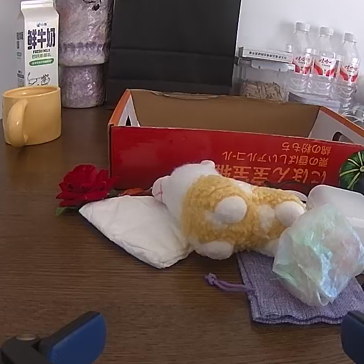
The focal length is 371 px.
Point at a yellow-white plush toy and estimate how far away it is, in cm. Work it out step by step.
Pixel: (227, 210)
Edge pixels: (206, 255), (235, 180)
Span in the image = sqrt((235 - 206)^2 + (255 - 180)^2) = 80 px
Real span: about 6.0 cm
Depth = focal length * real span / span in the image = 371 * 6.0 / 80 = 27.8 cm
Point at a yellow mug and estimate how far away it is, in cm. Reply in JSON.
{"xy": [31, 116], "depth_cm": 46.4}
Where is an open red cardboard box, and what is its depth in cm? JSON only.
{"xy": [227, 155], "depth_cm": 38.1}
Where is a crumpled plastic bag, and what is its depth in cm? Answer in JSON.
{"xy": [321, 254], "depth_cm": 22.6}
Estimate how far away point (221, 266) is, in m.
0.288
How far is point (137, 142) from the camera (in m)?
0.358
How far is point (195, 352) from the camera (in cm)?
21.0
